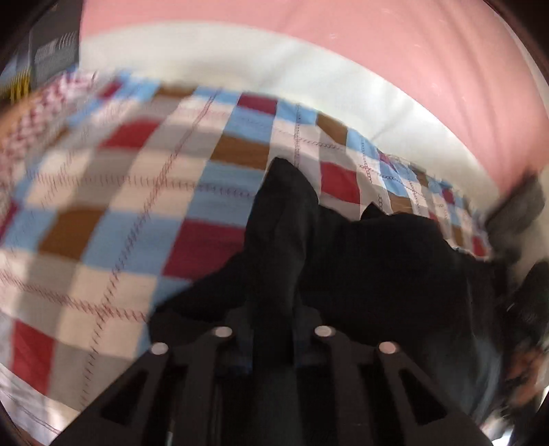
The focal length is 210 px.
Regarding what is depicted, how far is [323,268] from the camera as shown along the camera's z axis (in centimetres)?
18.0

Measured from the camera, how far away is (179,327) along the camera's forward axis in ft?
0.465

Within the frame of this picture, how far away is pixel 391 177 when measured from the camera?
14.99 inches

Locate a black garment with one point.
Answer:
(377, 261)

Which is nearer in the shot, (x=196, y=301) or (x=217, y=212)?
(x=196, y=301)

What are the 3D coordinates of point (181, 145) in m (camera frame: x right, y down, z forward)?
(-0.113, -0.115, 0.234)

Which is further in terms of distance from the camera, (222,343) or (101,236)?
(101,236)

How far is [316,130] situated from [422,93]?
0.914ft

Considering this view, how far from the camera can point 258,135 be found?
0.290m

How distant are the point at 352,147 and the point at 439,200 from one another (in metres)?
0.323

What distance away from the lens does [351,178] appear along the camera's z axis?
325mm

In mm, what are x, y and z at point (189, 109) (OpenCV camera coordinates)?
(-126, -197, 266)

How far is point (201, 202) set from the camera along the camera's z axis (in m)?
0.220

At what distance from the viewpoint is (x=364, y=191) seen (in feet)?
1.060

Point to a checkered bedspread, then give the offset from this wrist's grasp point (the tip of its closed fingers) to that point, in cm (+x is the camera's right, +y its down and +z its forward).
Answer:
(137, 192), offset (-14.5, -8.3, 6.5)

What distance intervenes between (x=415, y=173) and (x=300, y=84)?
0.359 metres

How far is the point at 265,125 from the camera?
1.000 ft

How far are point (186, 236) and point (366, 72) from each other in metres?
0.431

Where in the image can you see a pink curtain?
(429, 62)
